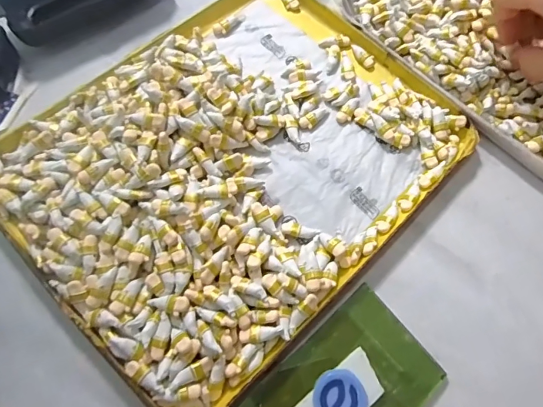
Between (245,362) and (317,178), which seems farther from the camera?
(317,178)

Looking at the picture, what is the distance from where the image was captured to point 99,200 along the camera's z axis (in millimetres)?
249

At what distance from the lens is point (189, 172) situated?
0.842 feet

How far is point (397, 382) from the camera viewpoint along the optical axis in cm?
22.2

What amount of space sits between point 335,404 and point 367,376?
2.1cm

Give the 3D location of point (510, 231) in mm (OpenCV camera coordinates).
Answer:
(146, 17, 253)

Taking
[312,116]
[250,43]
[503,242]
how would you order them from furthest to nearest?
1. [250,43]
2. [312,116]
3. [503,242]

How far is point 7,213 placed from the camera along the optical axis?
10.13 inches

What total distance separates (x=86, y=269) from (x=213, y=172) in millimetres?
84

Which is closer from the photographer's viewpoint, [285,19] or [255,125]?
[255,125]

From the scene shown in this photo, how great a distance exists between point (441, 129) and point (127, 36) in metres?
0.230

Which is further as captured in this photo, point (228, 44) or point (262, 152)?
point (228, 44)

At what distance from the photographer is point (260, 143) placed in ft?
0.899

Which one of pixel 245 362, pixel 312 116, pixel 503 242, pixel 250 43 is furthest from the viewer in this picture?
pixel 250 43

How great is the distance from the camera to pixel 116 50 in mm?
316

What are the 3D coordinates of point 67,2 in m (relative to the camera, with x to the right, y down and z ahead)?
(-0.140, -0.141, 0.317)

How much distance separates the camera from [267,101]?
0.281 meters

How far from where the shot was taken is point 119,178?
25.4 centimetres

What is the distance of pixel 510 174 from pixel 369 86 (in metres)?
0.110

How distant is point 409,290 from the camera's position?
242 mm

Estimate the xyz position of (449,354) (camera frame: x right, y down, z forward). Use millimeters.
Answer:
(96, 81, 228)

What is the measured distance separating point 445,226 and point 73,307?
8.27 inches

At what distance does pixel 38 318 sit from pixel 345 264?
163 mm
